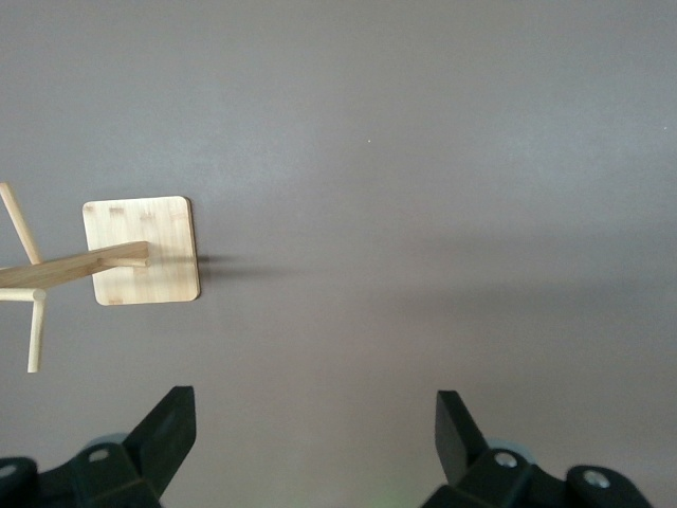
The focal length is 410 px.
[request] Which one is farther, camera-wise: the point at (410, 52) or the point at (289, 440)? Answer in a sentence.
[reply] My answer is the point at (289, 440).
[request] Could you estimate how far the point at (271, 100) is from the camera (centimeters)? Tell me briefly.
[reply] 59.4 cm or so.
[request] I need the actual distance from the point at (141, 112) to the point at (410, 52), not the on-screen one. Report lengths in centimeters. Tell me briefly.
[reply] 40.2 cm or so.
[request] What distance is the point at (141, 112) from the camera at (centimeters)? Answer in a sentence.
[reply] The camera is 59.8 cm from the point at (141, 112).
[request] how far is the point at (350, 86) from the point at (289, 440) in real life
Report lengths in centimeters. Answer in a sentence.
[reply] They're about 56.6 cm apart.
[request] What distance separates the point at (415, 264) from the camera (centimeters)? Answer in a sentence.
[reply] I'd estimate 63.0 cm.
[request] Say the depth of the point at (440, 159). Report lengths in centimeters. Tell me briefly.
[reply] Depth: 60.6 cm.
